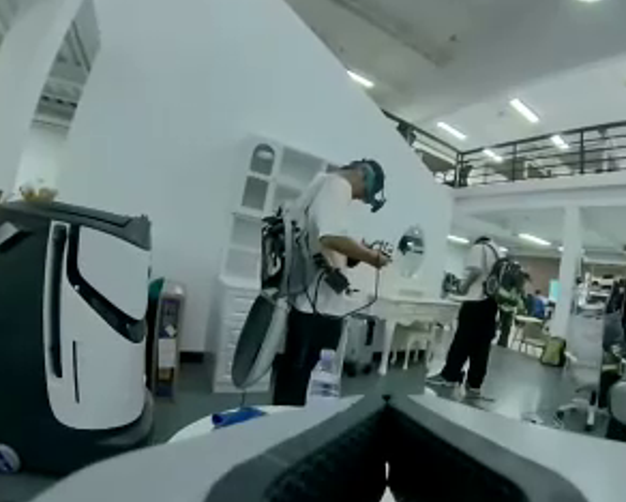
Q: The surface at (200,318) and the surface at (539,204): which of them is farther from the lens?
A: surface at (539,204)
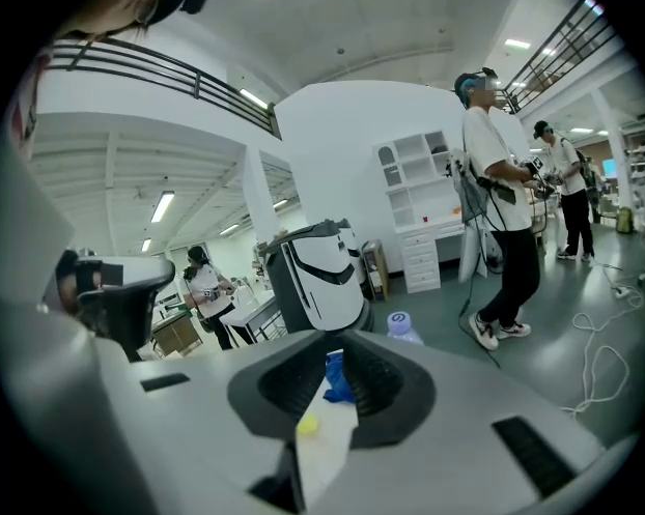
Q: The surface at (265,124) and the surface at (272,257): which of them is farther from the lens?
A: surface at (265,124)
